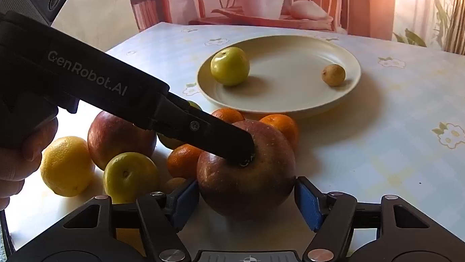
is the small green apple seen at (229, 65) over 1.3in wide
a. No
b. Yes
b
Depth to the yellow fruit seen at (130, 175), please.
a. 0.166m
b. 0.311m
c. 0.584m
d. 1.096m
a
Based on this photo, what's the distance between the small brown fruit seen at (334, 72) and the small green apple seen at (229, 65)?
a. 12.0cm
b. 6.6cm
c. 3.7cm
a
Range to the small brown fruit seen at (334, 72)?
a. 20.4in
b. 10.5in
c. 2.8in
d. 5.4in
b
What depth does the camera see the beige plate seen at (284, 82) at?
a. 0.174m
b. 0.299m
b
